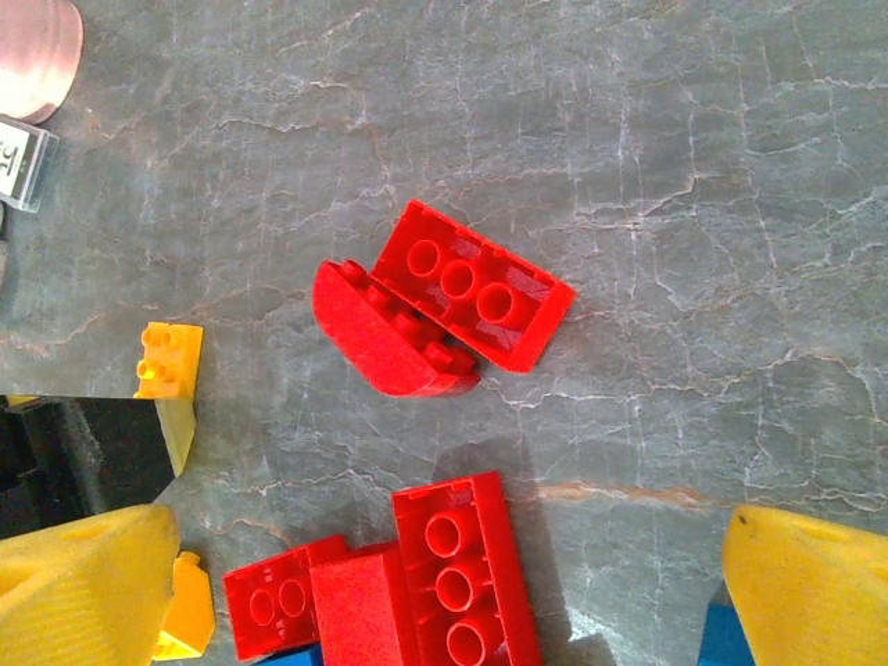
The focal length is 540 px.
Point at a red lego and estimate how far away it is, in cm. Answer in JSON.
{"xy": [491, 299], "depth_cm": 17.2}
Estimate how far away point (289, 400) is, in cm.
23.6
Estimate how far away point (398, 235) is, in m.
0.19
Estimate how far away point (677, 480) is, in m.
0.16
